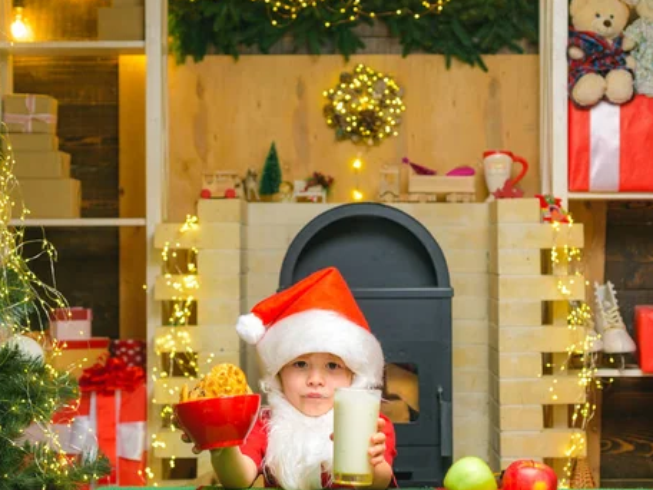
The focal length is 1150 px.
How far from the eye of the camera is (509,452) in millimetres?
3863

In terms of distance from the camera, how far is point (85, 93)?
450 cm

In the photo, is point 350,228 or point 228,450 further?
point 350,228

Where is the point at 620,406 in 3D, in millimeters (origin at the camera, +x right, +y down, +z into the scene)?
(1149, 629, 4494)

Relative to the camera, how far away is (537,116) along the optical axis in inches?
173

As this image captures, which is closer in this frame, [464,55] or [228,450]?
[228,450]

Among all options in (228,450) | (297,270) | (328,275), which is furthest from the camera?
(297,270)

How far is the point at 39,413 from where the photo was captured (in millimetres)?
3072

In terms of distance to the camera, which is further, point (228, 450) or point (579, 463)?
point (579, 463)

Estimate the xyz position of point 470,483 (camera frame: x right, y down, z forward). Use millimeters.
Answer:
(222, 367, 1771)

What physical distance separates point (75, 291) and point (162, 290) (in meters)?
0.79

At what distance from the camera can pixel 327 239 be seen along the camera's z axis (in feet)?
12.9

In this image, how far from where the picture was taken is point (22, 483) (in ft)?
10.2

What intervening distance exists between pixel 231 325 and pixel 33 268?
112cm

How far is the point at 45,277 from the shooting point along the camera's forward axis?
15.1 ft

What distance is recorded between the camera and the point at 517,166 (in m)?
4.36

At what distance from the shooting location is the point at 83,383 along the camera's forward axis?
3.86 metres

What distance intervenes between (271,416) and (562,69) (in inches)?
78.5

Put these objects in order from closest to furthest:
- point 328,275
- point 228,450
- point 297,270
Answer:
point 228,450, point 328,275, point 297,270

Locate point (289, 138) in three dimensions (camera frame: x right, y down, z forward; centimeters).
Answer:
(-14, -41, 440)

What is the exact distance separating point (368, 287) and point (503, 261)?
18.2 inches

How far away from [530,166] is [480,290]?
616 millimetres

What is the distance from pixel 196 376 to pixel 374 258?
0.72 m
